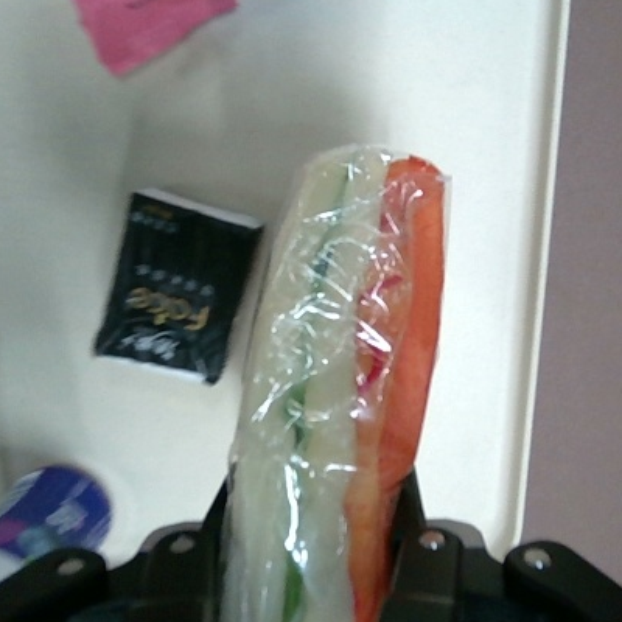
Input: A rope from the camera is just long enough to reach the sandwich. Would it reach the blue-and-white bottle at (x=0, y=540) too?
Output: No.
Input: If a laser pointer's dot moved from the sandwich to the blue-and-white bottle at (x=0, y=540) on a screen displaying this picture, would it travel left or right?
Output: Left.
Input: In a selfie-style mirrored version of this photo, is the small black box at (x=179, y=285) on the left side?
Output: No.
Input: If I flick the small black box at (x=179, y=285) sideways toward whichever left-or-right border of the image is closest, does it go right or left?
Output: Left.
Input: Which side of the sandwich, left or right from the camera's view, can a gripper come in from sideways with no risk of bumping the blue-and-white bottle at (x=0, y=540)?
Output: Right.
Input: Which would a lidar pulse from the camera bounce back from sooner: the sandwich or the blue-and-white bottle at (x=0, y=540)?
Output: The sandwich.
